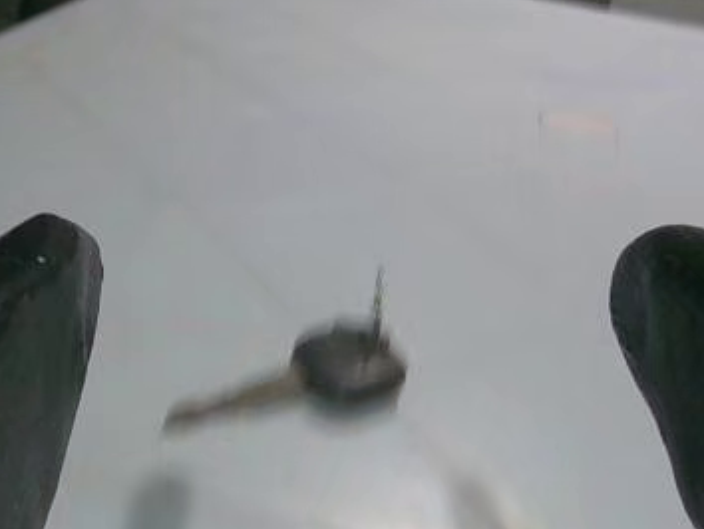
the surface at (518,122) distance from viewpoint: 20.0 inches
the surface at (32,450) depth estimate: 3.1 inches
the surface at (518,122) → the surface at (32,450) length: 18.3 inches
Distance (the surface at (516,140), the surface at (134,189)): 9.1 inches
